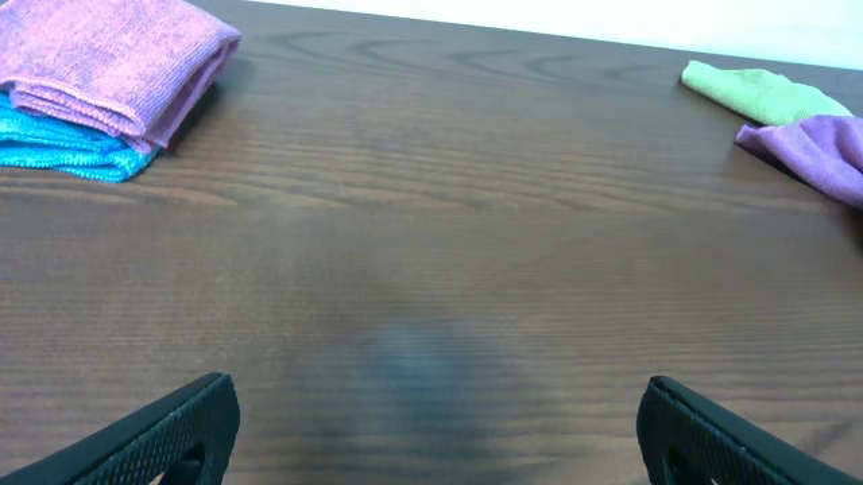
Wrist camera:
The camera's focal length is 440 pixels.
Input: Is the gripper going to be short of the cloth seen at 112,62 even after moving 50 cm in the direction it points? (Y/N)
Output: N
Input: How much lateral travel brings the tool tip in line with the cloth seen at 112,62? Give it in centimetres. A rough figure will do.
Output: Left 21 cm
